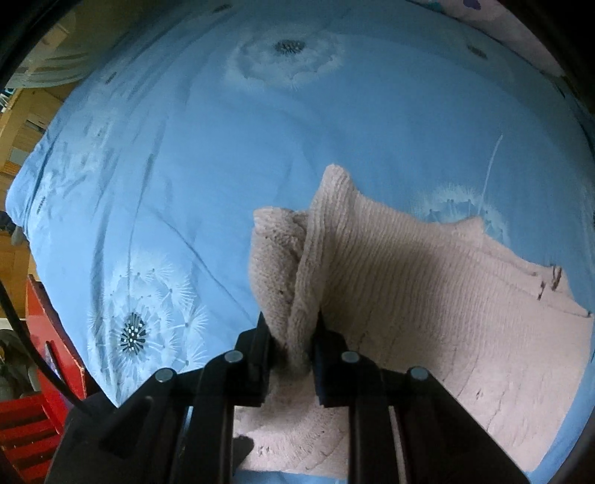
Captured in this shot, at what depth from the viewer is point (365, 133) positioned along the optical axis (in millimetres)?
181

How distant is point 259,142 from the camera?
19.9 centimetres

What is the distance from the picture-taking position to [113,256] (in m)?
0.218

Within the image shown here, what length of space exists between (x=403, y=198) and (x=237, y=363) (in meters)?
0.170

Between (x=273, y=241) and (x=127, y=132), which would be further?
(x=127, y=132)

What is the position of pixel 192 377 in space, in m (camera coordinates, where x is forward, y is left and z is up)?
(0.072, 0.036, -0.046)

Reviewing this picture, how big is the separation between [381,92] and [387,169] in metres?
0.101

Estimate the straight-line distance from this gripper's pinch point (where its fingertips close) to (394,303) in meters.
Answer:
0.065

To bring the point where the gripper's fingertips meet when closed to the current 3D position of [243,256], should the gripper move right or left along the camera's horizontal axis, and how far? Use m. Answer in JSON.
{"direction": "left", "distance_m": 0.039}

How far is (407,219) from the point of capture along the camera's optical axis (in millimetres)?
140

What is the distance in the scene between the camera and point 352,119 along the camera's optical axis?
0.606ft

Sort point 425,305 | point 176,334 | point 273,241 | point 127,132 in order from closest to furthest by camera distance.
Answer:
point 273,241 < point 425,305 < point 176,334 < point 127,132

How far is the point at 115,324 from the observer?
0.651 feet

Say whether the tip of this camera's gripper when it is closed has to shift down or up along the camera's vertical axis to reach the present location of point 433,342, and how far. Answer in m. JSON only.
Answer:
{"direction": "down", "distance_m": 0.025}

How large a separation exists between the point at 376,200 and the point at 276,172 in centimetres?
8.9

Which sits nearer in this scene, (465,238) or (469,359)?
(469,359)

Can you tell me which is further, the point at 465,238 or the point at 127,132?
the point at 127,132

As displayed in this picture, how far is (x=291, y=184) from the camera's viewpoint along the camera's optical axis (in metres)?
0.187

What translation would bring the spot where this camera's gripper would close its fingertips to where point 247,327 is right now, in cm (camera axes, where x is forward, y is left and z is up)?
(4.7, 3.5, -2.1)

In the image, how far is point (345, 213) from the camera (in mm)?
123

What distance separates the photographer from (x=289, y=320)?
102mm

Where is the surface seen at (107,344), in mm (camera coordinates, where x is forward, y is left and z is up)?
(191, 215, -106)

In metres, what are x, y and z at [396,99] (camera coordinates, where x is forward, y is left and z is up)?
(0.179, -0.112, 0.163)

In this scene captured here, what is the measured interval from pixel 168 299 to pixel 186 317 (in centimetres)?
2.6

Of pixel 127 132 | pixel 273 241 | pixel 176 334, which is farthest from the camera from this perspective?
pixel 127 132

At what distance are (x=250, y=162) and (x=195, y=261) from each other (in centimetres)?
10.4
